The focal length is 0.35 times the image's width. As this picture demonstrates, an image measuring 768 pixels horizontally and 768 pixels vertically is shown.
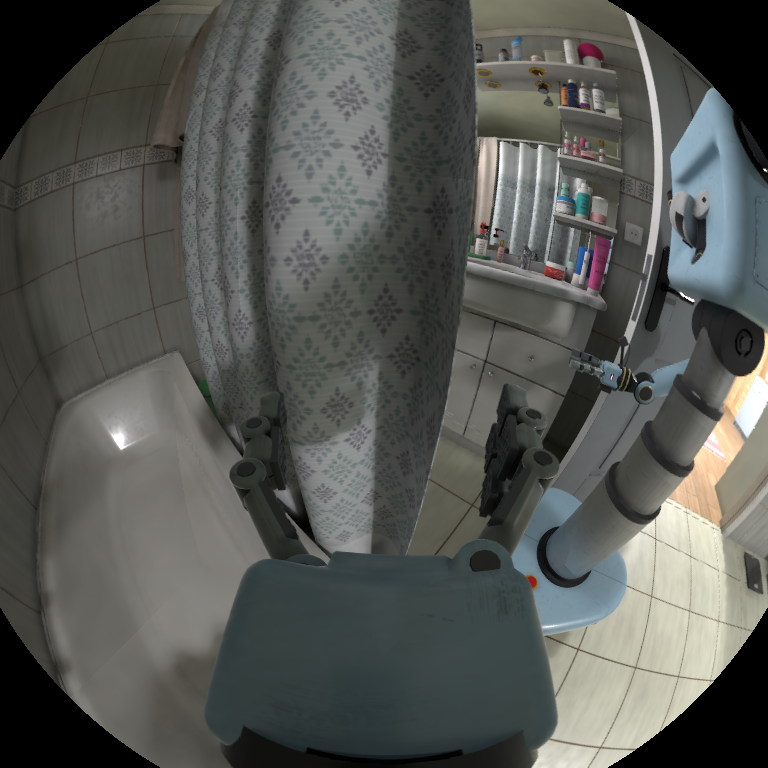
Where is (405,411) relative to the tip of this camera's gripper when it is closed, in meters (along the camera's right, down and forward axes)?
(0.021, 0.016, 0.165)

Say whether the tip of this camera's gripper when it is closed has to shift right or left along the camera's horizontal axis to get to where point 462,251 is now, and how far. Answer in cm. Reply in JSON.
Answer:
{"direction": "right", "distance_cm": 4.8}

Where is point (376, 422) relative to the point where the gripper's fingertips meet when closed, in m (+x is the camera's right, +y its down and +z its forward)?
(-0.013, 0.030, 0.172)

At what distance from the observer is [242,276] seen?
29.8 centimetres

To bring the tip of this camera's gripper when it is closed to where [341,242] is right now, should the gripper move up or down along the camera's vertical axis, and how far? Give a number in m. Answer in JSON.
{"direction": "up", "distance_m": 0.128}

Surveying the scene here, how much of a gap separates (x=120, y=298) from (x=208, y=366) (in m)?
0.733

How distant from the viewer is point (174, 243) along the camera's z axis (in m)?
0.804

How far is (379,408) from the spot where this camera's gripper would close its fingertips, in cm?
16.3

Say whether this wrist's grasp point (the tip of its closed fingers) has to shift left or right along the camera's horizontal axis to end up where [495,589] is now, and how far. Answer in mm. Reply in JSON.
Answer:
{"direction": "right", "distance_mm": 20}

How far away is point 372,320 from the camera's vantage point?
244mm

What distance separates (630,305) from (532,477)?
1293 millimetres

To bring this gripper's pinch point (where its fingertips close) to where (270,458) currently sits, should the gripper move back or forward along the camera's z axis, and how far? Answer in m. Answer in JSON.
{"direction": "back", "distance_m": 0.049}

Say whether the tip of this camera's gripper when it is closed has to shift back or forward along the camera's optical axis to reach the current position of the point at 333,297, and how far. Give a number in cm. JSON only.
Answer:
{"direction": "forward", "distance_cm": 6.8}

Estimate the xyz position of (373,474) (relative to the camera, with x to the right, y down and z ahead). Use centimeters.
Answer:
(-1.5, 12.9, 36.8)

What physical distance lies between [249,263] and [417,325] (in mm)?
235

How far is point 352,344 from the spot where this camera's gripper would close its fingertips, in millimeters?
117

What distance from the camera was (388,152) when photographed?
0.168 meters

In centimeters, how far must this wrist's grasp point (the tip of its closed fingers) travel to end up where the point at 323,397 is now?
13.0

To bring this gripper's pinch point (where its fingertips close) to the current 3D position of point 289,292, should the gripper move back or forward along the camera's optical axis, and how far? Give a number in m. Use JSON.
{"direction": "forward", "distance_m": 0.056}

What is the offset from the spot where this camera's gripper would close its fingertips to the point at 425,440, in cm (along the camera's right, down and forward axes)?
(3.9, 4.3, 12.5)
